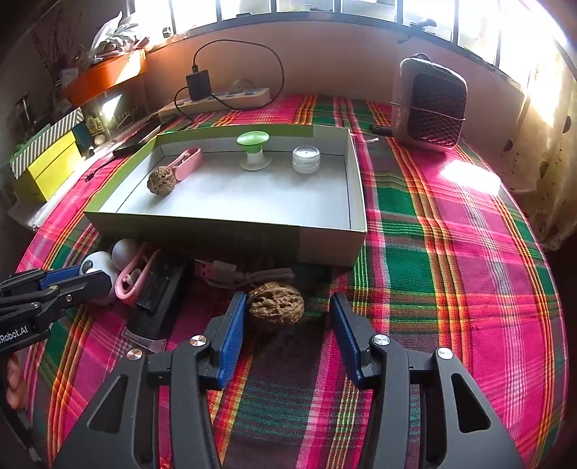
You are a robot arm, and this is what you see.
(1) how far past the point at [382, 315] is the point at [144, 151], depth-wise
Answer in m. A rough figure will do. Leave out the unit.
Solution: 0.10
(2) I wonder if the point at [241, 96] is further away from the camera than the point at [184, 228]. (Y/N)
Solution: Y
(3) Could you figure out which of the point at [358, 355] and the point at [246, 202] is farther away?
Solution: point at [246, 202]
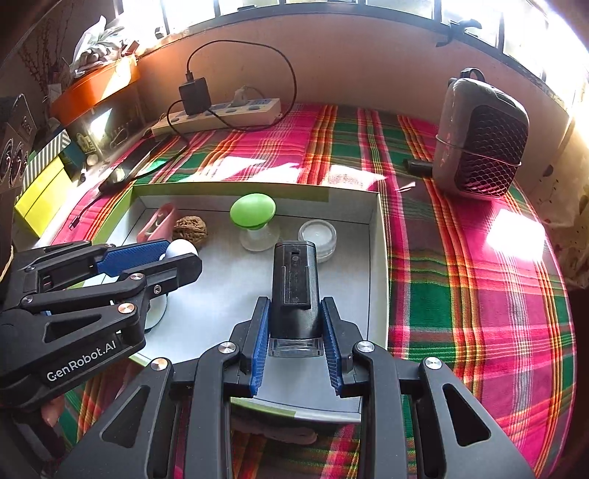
(4) how far past the point at [197, 203] is the point at [135, 165], depth-wise
Answer in m. A rough figure will do. Leave out the unit.
Solution: 0.07
(5) I wonder if the point at [472, 237] is further away from the camera than the point at [128, 156]. (Y/N)
Solution: N
(6) Could you figure out which of the point at [464, 263] and the point at [122, 373] is farther away?
Solution: point at [464, 263]
